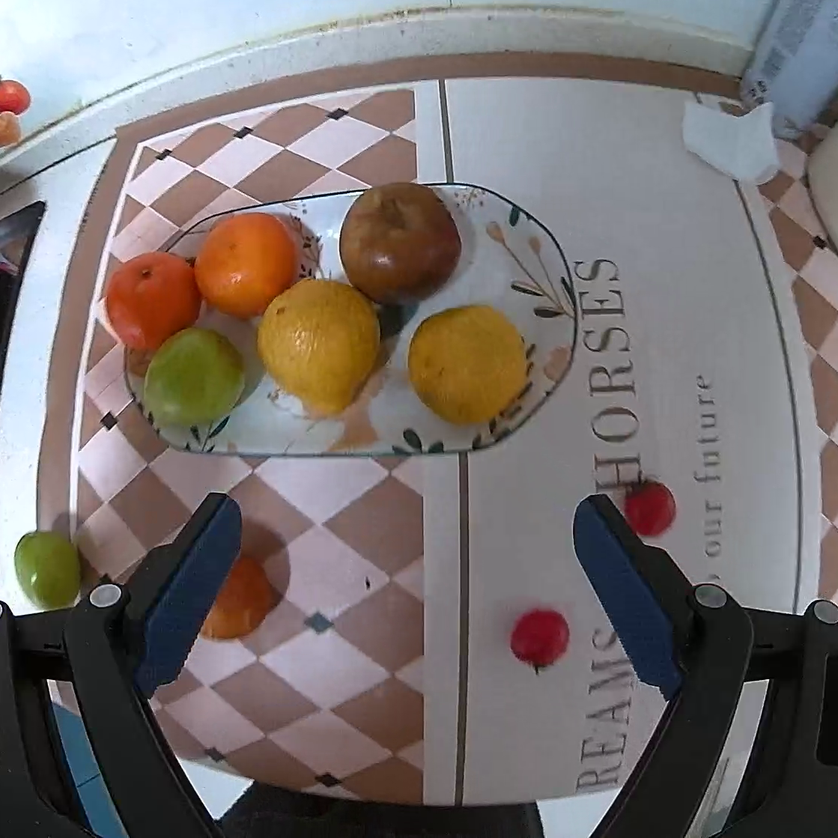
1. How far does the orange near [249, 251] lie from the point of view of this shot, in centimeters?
24
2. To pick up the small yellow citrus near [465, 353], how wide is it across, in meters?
0.05
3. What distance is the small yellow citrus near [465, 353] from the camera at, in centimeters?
20
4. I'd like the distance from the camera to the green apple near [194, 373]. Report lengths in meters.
0.23
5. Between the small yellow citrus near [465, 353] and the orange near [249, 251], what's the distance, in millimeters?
130
